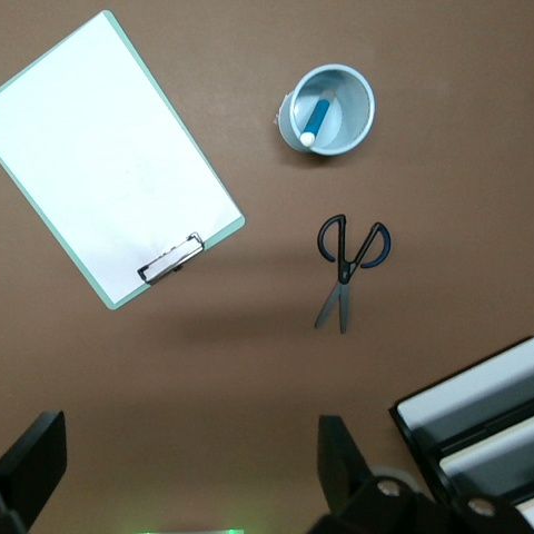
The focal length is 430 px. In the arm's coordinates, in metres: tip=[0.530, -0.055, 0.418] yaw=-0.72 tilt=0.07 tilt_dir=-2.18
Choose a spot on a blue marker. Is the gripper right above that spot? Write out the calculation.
Blue marker: at (312, 128)
Spot straight below the gripper: (210, 256)
Gap right in the picture ≈ 0.110 m
Gap up in the picture ≈ 0.151 m
Picture right, in the arm's axes = (cos(yaw), sin(yaw)) = (cos(-0.72), sin(-0.72)) = (0.752, -0.659)
Picture up, in the arm's axes = (-sin(yaw), cos(yaw)) = (0.659, 0.752)
Move = gap right · picture right + gap up · picture up = 0.110 · (0.752, -0.659) + 0.151 · (0.659, 0.752) = (0.182, 0.041) m
Target = tip + move = (0.530, -0.055) + (0.182, 0.041) = (0.712, -0.014) m
Length of the move = √(0.182² + 0.041²) = 0.187 m
Lined up (within 0.02 m)? 0.187 ≥ 0.02, so no
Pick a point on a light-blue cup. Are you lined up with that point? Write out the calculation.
Light-blue cup: at (346, 125)
Spot straight below the gripper: (210, 256)
Gap right in the picture ≈ 0.166 m
Gap up in the picture ≈ 0.163 m
Picture right, in the arm's axes = (cos(yaw), sin(yaw)) = (cos(-0.72), sin(-0.72)) = (0.752, -0.659)
Picture up, in the arm's axes = (-sin(yaw), cos(yaw)) = (0.659, 0.752)
Move = gap right · picture right + gap up · picture up = 0.166 · (0.752, -0.659) + 0.163 · (0.659, 0.752) = (0.232, 0.013) m
Target = tip + move = (0.530, -0.055) + (0.232, 0.013) = (0.762, -0.042) m
Length of the move = √(0.232² + 0.013²) = 0.232 m
Lined up (within 0.02 m)? 0.232 ≥ 0.02, so no
